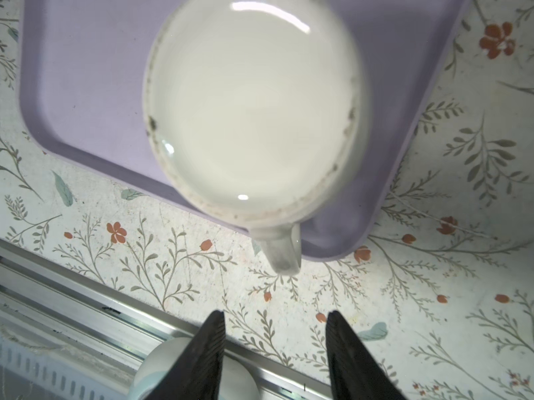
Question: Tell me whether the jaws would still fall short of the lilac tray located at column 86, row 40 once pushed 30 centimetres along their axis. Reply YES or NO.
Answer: NO

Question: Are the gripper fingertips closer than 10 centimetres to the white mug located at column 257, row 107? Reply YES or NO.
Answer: YES

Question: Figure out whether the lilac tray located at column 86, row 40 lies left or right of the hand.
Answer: Left, as far as I can tell.

